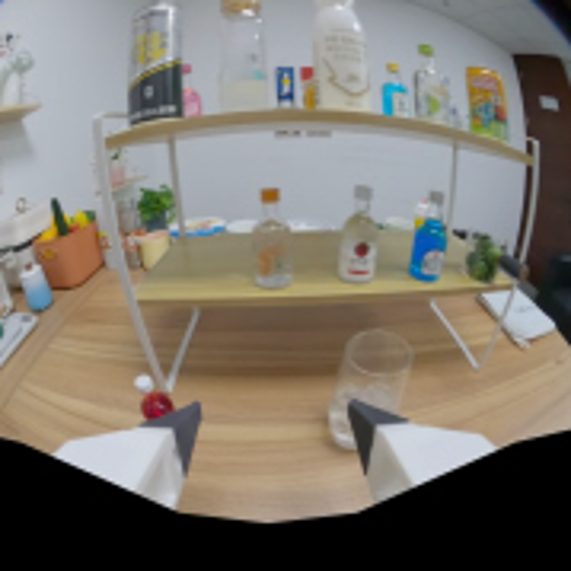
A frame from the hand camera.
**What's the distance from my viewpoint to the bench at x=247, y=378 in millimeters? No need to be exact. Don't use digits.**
three hundred seventy-eight millimetres

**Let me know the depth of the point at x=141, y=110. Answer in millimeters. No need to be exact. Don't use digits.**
one hundred eighty-four millimetres

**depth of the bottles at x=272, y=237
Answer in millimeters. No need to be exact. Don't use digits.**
two hundred fifty-three millimetres

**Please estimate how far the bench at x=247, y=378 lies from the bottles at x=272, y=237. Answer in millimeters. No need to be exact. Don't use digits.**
two hundred nineteen millimetres

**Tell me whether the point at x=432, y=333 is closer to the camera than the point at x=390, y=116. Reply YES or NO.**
NO

